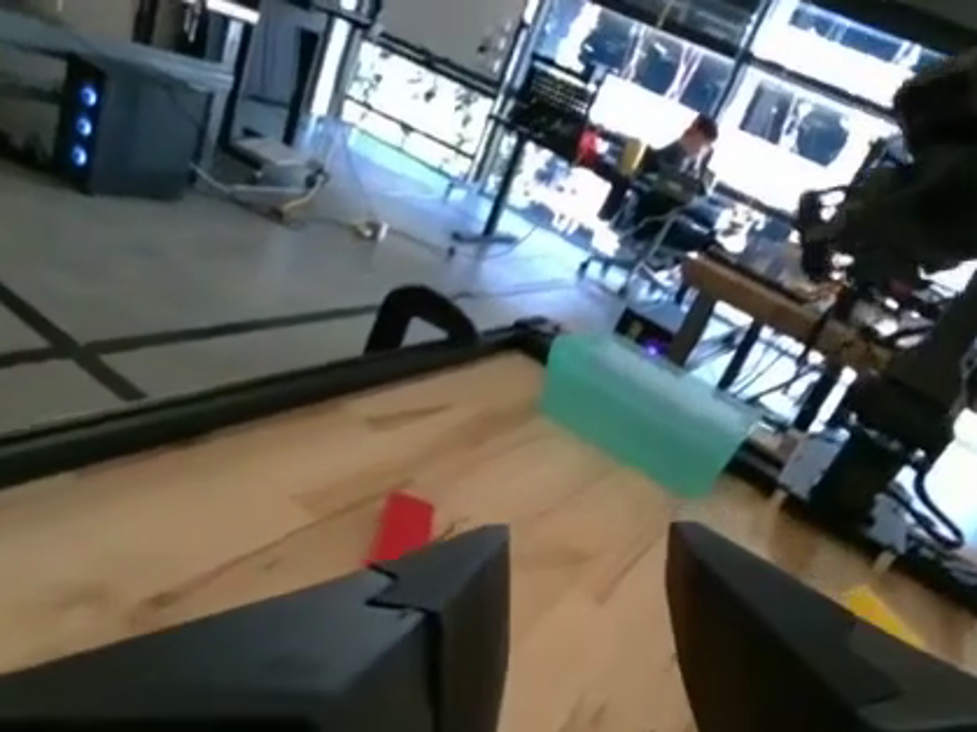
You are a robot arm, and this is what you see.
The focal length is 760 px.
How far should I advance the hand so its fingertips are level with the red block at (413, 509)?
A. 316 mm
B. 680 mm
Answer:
A.
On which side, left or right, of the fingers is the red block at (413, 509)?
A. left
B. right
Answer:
A.
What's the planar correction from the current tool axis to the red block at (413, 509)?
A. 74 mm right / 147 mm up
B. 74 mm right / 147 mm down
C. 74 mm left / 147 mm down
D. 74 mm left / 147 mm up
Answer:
C.
